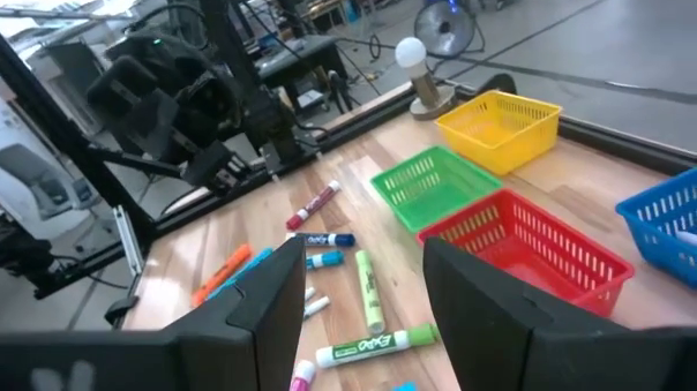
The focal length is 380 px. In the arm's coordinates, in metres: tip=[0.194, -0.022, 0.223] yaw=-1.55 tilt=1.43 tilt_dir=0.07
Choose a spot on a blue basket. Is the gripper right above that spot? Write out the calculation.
Blue basket: pixel (659, 211)
Going straight down, the gripper lands: below the image
Offset right in the image ~ 0.217 m
Offset up in the image ~ 0.182 m
Image right, in the arm's axes = (cos(yaw), sin(yaw)) = (cos(-1.55), sin(-1.55)) = (0.021, -1.000)
Image up, in the arm's axes = (-sin(yaw), cos(yaw)) = (1.000, 0.021)
Move = offset right * image right + offset up * image up = 0.217 * (0.021, -1.000) + 0.182 * (1.000, 0.021) = (0.187, -0.213) m
New position = tip + move = (0.194, -0.022) + (0.187, -0.213) = (0.381, -0.235) m
Distance to move = sqrt(0.187**2 + (-0.213)**2) = 0.283 m
Lined up (within 0.02 m)? 0.283 >= 0.02, so no
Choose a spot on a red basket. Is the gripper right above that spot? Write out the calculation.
Red basket: pixel (501, 228)
Going straight down, the gripper lands: below the image
Offset right in the image ~ 0.105 m
Offset up in the image ~ 0.247 m
Image right, in the arm's axes = (cos(yaw), sin(yaw)) = (cos(-1.55), sin(-1.55)) = (0.021, -1.000)
Image up, in the arm's axes = (-sin(yaw), cos(yaw)) = (1.000, 0.021)
Move = offset right * image right + offset up * image up = 0.105 * (0.021, -1.000) + 0.247 * (1.000, 0.021) = (0.249, -0.100) m
New position = tip + move = (0.194, -0.022) + (0.249, -0.100) = (0.443, -0.122) m
Distance to move = sqrt(0.249**2 + (-0.100)**2) = 0.268 m
Lined up (within 0.02 m)? 0.268 >= 0.02, so no
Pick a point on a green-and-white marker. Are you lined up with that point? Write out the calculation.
Green-and-white marker: pixel (367, 348)
Going straight down, the gripper lands: below the image
Offset right in the image ~ -0.062 m
Offset up in the image ~ 0.149 m
Image right, in the arm's axes = (cos(yaw), sin(yaw)) = (cos(-1.55), sin(-1.55)) = (0.021, -1.000)
Image up, in the arm's axes = (-sin(yaw), cos(yaw)) = (1.000, 0.021)
Move = offset right * image right + offset up * image up = -0.062 * (0.021, -1.000) + 0.149 * (1.000, 0.021) = (0.148, 0.065) m
New position = tip + move = (0.194, -0.022) + (0.148, 0.065) = (0.342, 0.043) m
Distance to move = sqrt(0.148**2 + 0.065**2) = 0.162 m
Lined up (within 0.02 m)? 0.162 >= 0.02, so no
